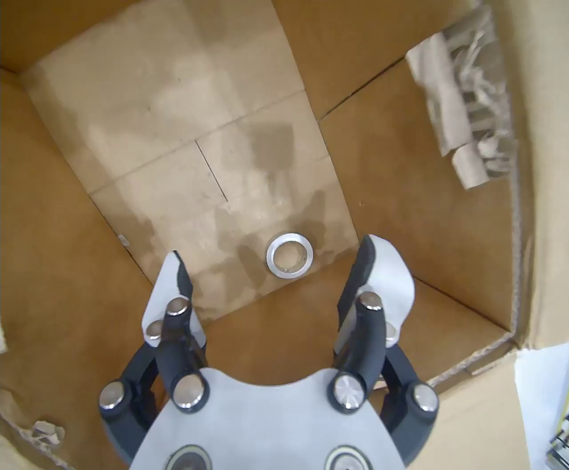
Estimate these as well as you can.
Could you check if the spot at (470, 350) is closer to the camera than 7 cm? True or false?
False
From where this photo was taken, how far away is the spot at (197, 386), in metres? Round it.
~0.06 m
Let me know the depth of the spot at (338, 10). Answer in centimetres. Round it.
~12 cm
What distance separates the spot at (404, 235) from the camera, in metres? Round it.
~0.16 m
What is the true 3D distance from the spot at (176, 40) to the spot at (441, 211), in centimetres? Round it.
~24 cm
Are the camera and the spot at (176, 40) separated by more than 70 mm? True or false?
True
